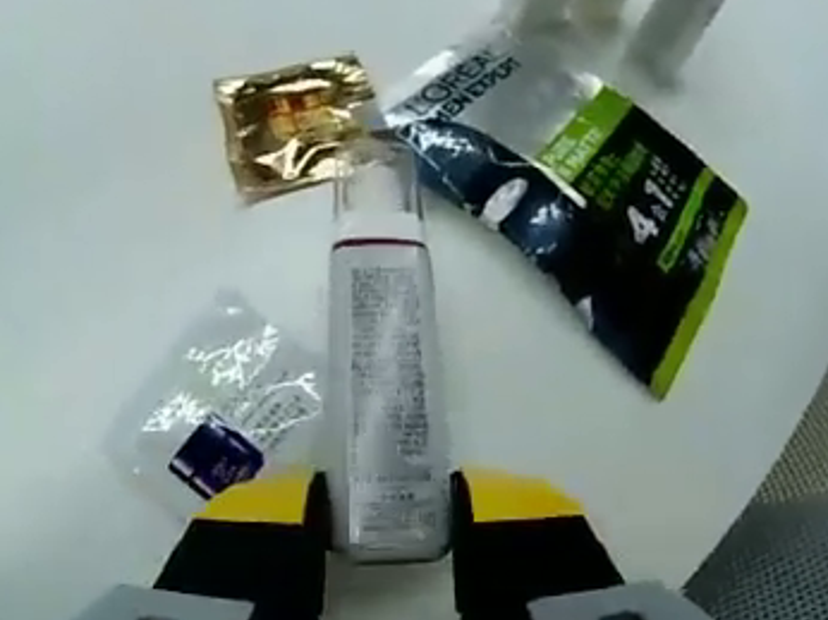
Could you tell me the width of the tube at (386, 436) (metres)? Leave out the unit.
0.026

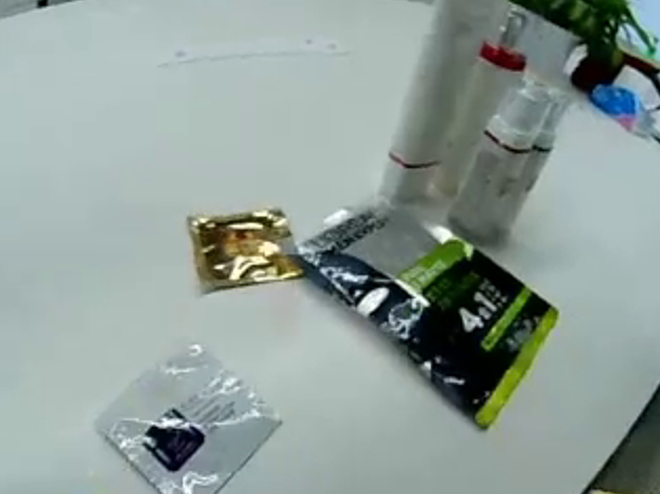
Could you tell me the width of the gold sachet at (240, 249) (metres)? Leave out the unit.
0.060

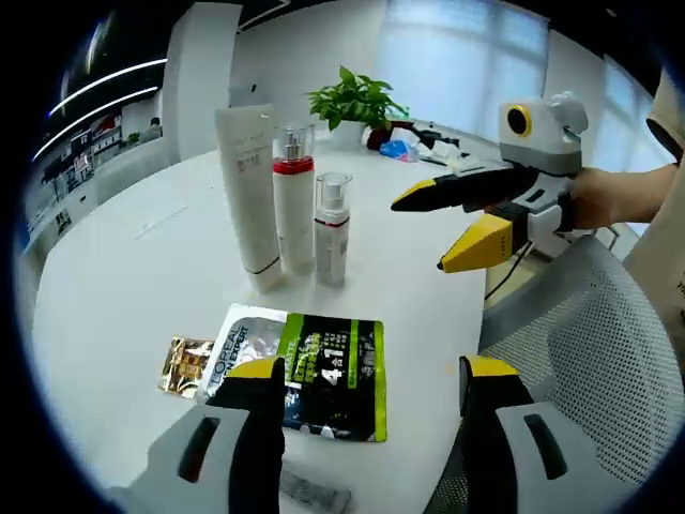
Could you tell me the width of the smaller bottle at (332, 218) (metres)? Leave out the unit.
0.031

